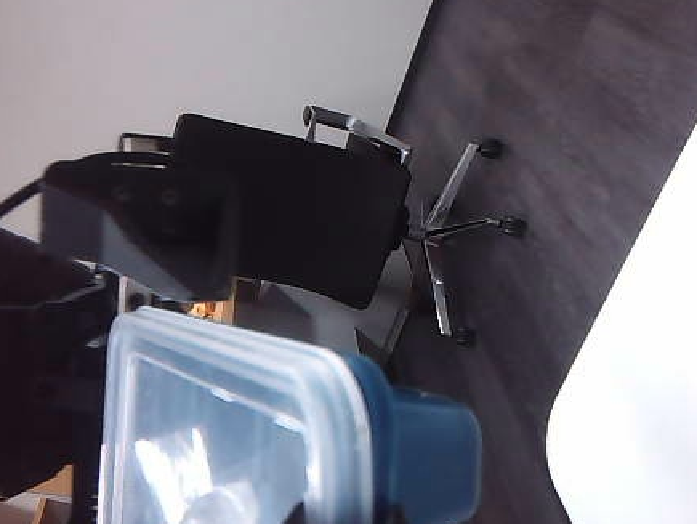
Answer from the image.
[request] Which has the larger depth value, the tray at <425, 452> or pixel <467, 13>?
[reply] pixel <467, 13>
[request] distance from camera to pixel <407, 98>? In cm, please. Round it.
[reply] 357
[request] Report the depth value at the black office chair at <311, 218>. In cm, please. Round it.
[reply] 211
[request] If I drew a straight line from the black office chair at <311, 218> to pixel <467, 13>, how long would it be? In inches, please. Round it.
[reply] 59
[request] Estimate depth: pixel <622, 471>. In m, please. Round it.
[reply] 0.47
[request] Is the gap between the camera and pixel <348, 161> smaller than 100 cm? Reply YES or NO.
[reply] NO
